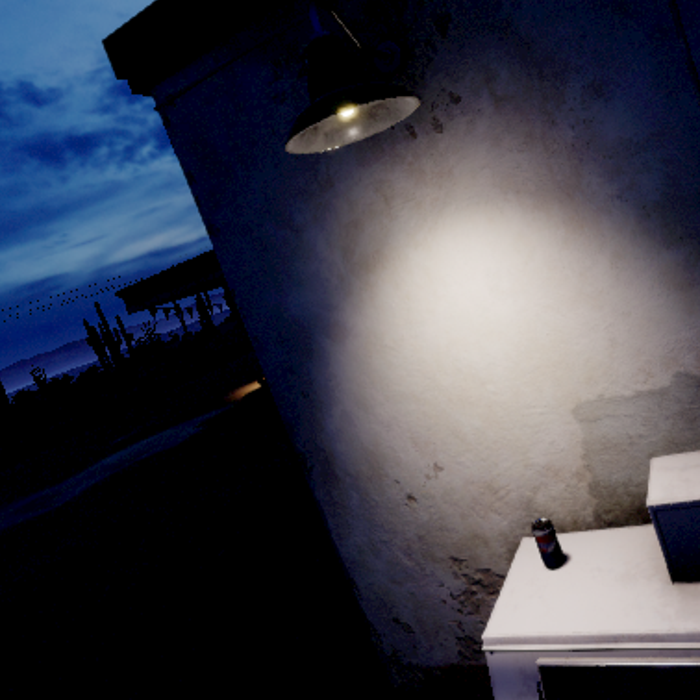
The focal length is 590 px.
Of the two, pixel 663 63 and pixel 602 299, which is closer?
pixel 663 63

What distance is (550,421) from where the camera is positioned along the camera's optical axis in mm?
2394

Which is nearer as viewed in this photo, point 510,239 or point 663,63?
point 663,63

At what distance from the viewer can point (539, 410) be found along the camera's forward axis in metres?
2.40

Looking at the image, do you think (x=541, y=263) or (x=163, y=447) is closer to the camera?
(x=541, y=263)

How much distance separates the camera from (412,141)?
7.66 feet

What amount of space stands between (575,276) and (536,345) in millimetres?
324

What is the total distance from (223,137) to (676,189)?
6.45 feet

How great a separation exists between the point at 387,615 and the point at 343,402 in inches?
46.7

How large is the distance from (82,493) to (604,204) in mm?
16288

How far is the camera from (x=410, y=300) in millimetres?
2553

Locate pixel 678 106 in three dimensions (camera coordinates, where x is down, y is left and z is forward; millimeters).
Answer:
(-821, -1108, 1831)

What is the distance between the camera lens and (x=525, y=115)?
2.09 meters

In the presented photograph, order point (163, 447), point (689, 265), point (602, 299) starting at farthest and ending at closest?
point (163, 447) > point (602, 299) > point (689, 265)

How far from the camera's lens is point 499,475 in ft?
8.50

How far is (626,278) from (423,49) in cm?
117

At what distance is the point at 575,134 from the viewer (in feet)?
6.63

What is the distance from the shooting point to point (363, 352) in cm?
275

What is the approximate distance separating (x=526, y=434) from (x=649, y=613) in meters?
0.82

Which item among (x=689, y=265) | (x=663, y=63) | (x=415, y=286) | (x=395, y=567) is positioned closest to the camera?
(x=663, y=63)

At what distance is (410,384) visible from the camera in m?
2.68

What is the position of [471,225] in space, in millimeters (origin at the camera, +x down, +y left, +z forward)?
(-506, -495, 2315)

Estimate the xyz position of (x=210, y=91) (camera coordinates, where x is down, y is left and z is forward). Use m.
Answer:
(-1.18, 0.62, 2.74)
